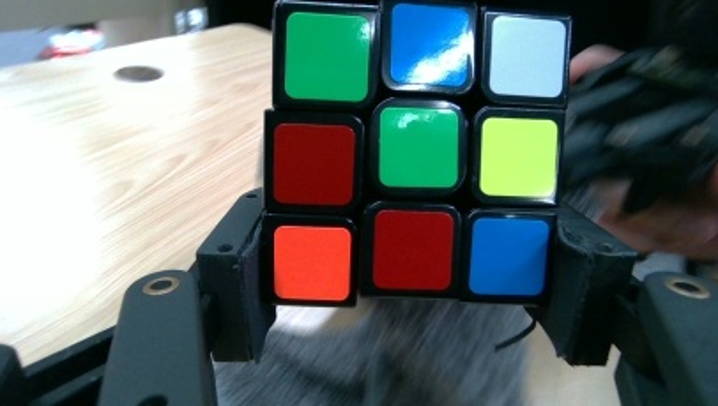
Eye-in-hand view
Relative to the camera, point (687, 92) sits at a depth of six inches.
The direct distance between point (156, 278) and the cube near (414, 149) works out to two inches.
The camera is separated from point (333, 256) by three inches.
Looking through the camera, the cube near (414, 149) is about three inches away.
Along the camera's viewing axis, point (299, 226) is three inches out.
